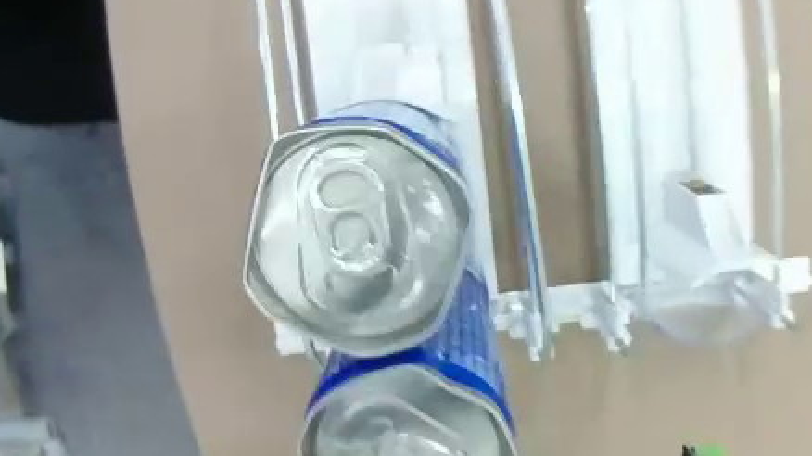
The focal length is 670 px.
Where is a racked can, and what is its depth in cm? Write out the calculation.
Position in the image: (362, 206)
Endpoints: (255, 208), (467, 243)
Size in pixels = √((467 - 255)² + (243 - 208)²) = 215 px
True size ≈ 4.7 cm
Distance from the camera = focal length · true size / size in pixels = 670 · 4.7 / 215 = 14.6 cm
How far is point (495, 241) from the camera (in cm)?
28.4
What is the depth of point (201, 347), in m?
0.299
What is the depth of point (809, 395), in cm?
31.5
